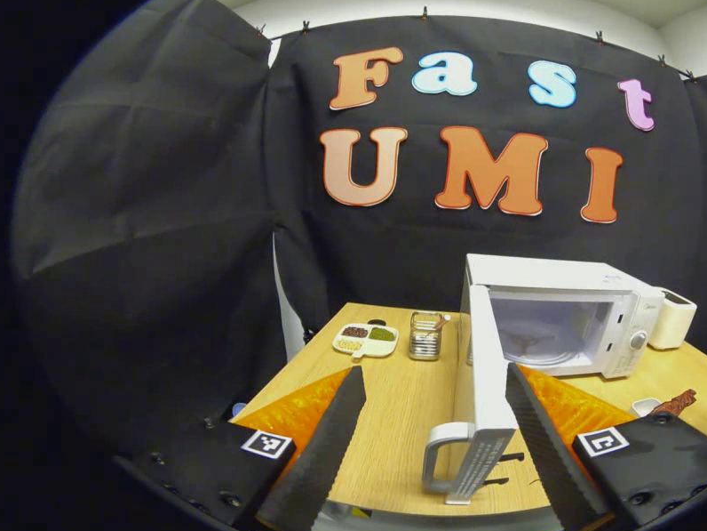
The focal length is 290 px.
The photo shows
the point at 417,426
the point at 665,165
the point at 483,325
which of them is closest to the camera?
the point at 483,325

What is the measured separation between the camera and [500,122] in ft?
2.38

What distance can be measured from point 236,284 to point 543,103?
1269mm

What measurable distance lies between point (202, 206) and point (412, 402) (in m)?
0.82

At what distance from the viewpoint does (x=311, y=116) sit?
95.1cm

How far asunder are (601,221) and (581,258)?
17.2 cm

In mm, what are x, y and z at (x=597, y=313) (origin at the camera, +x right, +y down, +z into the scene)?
(508, 131, 436)

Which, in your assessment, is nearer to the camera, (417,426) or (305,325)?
(417,426)

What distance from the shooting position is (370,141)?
892 millimetres

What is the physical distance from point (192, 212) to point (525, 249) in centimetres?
107.2

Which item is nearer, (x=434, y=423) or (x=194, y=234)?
(x=434, y=423)

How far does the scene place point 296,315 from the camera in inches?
49.10

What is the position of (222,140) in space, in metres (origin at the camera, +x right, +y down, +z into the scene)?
(-0.486, -0.463, 0.826)

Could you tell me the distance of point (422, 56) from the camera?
2.464 ft

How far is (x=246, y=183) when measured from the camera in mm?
973

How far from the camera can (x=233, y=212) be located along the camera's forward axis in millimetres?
918

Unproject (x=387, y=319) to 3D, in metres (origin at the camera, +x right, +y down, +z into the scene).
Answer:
(0.101, 0.191, 0.866)

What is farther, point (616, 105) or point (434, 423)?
point (616, 105)

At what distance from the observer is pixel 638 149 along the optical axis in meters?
0.55

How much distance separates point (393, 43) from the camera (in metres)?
0.77

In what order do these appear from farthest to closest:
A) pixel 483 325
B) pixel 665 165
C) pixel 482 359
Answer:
pixel 665 165
pixel 483 325
pixel 482 359

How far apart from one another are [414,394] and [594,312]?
0.45 metres

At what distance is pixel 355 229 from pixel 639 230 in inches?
42.94
